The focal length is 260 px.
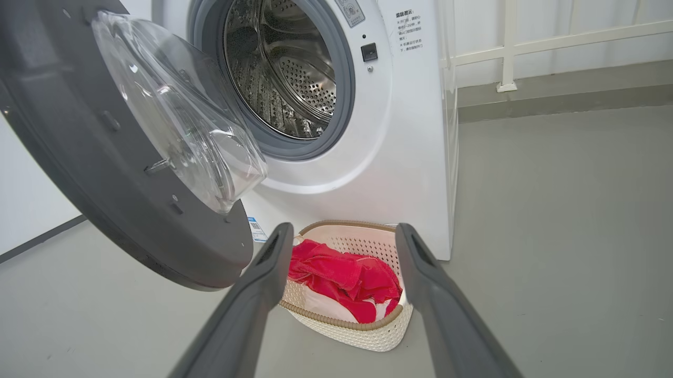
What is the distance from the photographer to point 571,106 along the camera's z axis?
87.6 cm

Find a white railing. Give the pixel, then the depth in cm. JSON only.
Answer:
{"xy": [508, 53], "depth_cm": 92.7}

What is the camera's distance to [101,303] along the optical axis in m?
0.82

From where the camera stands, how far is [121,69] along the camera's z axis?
0.23 meters

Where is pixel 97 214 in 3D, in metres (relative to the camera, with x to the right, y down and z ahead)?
(-0.176, 0.020, 0.190)

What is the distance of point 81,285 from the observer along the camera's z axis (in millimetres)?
946

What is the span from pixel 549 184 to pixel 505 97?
484 mm

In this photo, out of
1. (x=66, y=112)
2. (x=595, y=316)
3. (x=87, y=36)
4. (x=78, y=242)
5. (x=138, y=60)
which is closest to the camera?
(x=66, y=112)

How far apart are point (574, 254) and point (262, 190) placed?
67.1cm

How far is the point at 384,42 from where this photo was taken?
35.2cm

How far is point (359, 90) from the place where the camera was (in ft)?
1.34

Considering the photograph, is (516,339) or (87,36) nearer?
(87,36)

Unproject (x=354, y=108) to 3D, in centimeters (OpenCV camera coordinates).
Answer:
(3.9, -13.5, 43.3)

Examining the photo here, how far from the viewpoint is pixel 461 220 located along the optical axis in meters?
0.64

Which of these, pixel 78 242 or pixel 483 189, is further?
pixel 78 242

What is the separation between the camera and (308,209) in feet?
2.01

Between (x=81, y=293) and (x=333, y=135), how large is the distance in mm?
1116

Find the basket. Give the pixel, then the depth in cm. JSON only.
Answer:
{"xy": [363, 338], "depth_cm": 39.1}

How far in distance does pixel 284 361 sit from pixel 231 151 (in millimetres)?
412
